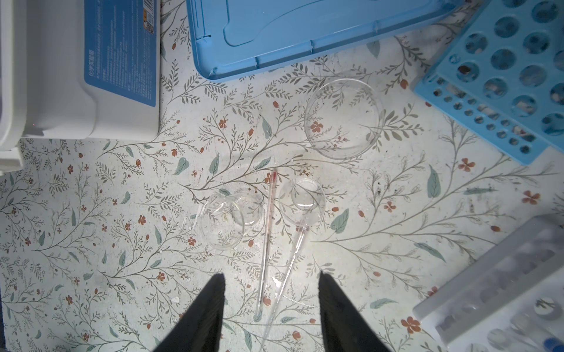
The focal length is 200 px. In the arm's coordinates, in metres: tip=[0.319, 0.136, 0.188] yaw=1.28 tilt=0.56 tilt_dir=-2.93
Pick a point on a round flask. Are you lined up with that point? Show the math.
Round flask: pixel (302, 202)
Spot straight below the gripper: (307, 213)
Offset right in the picture: about -0.007 m
Offset up in the picture: about 0.014 m
Picture right, in the arm's axes = (cos(yaw), sin(yaw)) = (cos(1.28), sin(1.28)) = (0.287, 0.958)
Picture up, in the arm's axes = (-sin(yaw), cos(yaw)) = (-0.958, 0.287)
Move = offset right * picture right + offset up * picture up = -0.007 * (0.287, 0.958) + 0.014 * (-0.958, 0.287) = (-0.015, -0.003) m
New position = tip + move = (0.319, 0.136) + (-0.015, -0.003) = (0.304, 0.133) m
Distance to move = sqrt((-0.015)^2 + (-0.003)^2) = 0.015 m
Lined up (within 0.02 m)? 0.015 < 0.02, so yes
